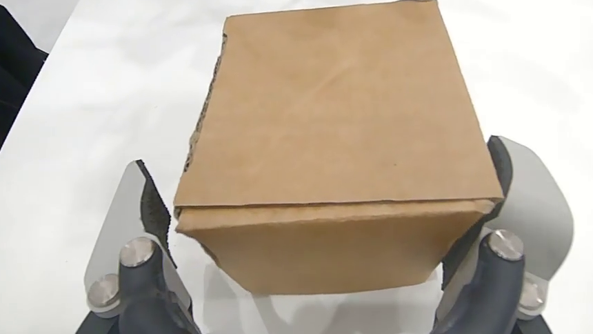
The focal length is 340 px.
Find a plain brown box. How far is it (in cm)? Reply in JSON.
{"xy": [338, 163], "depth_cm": 8.7}
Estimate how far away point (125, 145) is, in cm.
20.7
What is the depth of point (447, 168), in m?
0.084
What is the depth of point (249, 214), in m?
0.084
